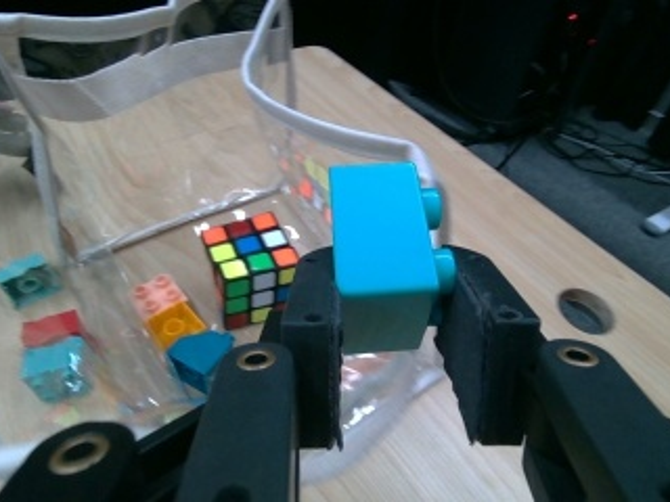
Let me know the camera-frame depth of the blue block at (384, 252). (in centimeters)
The camera is 9.0 cm from the blue block at (384, 252).
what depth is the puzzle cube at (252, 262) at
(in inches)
Close to 12.3 in.
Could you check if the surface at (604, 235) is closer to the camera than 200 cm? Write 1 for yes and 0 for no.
1
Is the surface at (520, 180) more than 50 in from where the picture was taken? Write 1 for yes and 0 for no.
1
